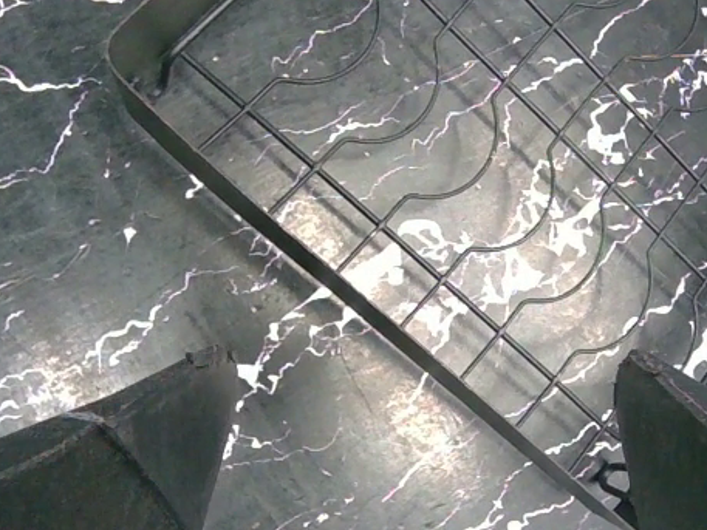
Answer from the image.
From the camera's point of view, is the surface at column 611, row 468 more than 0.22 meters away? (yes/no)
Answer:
Yes.
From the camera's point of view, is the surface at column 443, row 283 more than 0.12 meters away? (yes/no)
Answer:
Yes.
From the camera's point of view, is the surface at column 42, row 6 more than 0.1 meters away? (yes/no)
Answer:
Yes.
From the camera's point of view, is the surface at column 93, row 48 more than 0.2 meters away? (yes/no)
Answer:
Yes.
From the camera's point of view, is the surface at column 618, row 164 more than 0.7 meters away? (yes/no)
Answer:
No.
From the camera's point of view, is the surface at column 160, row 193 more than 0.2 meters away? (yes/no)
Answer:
Yes.
